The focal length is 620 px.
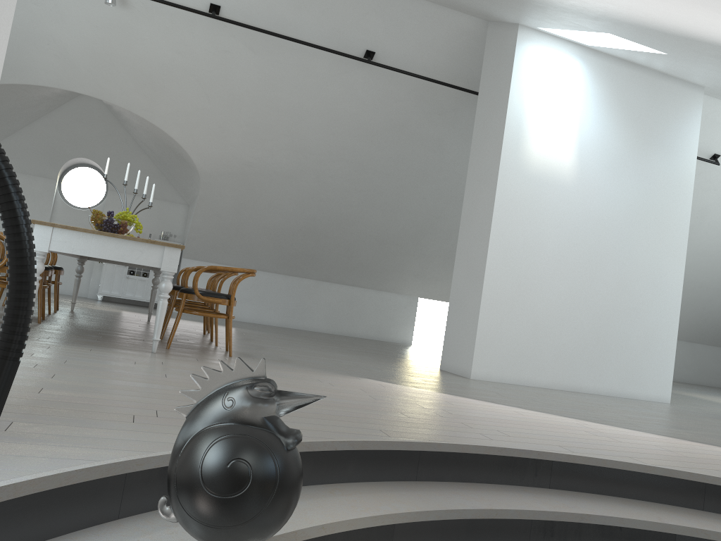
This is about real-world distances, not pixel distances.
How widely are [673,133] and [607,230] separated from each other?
1536 mm

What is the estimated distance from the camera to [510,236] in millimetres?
6626

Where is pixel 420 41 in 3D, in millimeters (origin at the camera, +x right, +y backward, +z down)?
(733, -7596, -2553)

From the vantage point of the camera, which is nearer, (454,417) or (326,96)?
(454,417)

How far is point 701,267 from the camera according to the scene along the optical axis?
38.5 ft

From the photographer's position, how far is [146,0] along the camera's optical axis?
6938 mm

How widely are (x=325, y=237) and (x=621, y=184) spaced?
4.78 metres

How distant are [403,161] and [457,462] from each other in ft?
21.8

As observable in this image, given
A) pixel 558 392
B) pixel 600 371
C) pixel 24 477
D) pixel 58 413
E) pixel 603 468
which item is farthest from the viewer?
pixel 600 371

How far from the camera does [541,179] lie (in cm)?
678

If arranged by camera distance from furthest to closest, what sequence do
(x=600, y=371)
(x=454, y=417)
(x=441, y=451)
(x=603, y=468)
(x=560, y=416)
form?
1. (x=600, y=371)
2. (x=560, y=416)
3. (x=454, y=417)
4. (x=603, y=468)
5. (x=441, y=451)

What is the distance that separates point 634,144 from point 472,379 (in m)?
3.35

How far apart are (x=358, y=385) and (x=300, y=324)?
21.9 ft

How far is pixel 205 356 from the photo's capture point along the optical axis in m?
4.81

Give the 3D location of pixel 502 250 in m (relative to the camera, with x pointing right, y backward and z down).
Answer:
(1.50, -6.59, -0.01)

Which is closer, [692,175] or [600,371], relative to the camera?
[600,371]

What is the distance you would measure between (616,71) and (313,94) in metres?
3.66

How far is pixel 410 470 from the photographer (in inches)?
109

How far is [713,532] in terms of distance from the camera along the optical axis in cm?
272

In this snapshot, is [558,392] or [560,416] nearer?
[560,416]

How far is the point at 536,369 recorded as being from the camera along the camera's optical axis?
21.9 ft

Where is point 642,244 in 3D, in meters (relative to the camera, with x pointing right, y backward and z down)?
(3.26, -7.21, -0.09)

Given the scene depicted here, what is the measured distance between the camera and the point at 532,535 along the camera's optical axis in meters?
2.61
